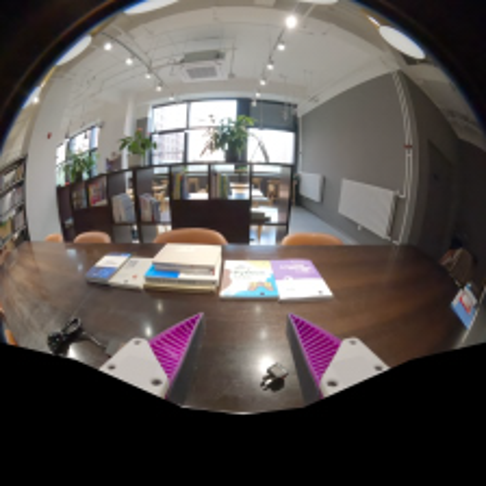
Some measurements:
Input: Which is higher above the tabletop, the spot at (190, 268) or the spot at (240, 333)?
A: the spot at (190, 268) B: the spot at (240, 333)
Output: A
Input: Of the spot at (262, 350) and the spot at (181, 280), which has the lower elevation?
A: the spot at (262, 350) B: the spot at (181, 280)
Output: A
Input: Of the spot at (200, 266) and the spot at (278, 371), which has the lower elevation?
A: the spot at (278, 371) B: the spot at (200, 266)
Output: A
